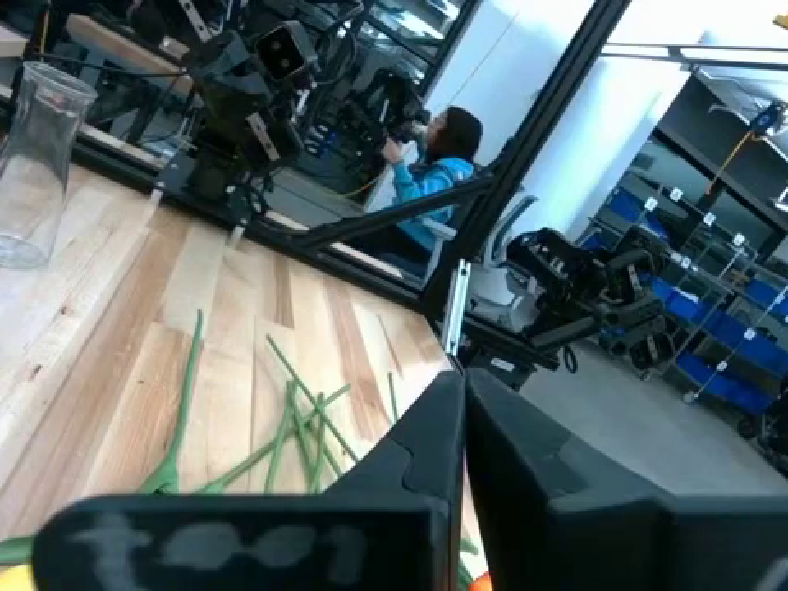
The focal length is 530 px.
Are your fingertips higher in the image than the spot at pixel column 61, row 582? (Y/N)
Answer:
Y.
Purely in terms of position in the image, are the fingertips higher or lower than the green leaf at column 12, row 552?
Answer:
Higher.
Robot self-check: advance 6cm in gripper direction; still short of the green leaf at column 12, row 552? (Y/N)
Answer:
Y.
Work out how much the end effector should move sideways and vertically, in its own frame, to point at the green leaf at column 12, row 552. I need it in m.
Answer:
0.188m to the left, then 0.126m down.
